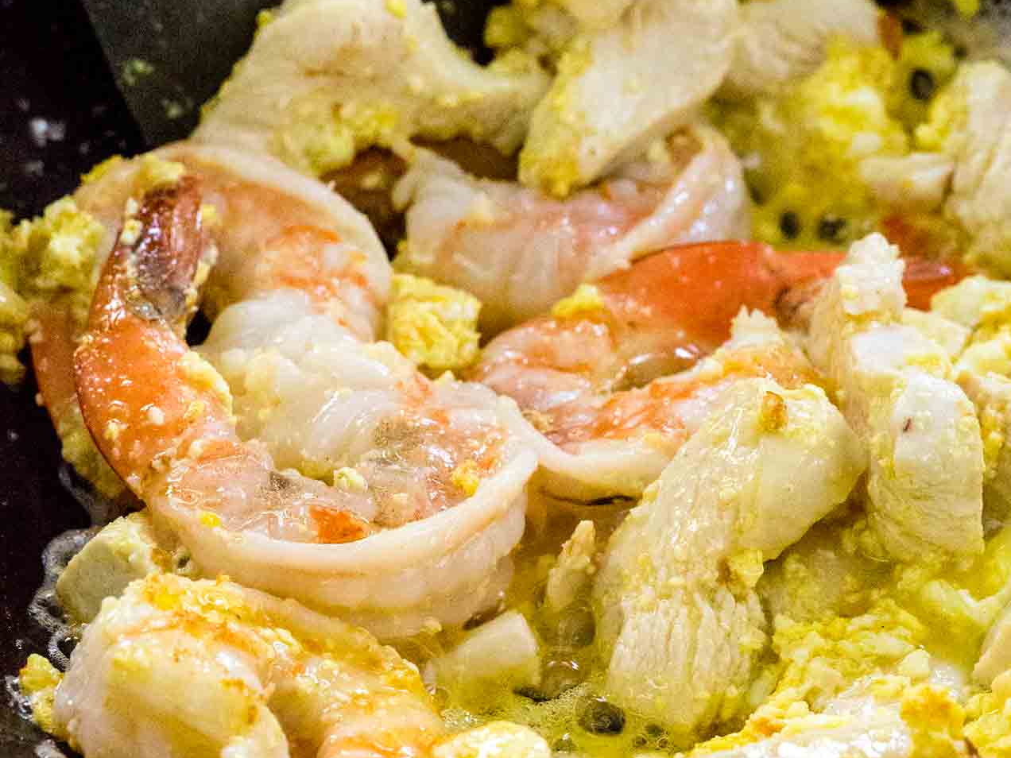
the raw shrimp at pixel x=304, y=411 z-depth ... 39.4 cm
larger camera distance the point at x=553, y=170 or the point at x=44, y=732 ... The point at x=553, y=170
straight-line distance the point at x=553, y=170 to the raw shrimp at pixel x=304, y=411 ... 7.6 cm
distance between the point at x=172, y=430 and the point at x=44, y=732 ... 4.4 cm
lens-to-point at x=172, y=430 distance ... 38.2 cm
the point at x=19, y=184 distance from viewpoint ... 43.4 cm
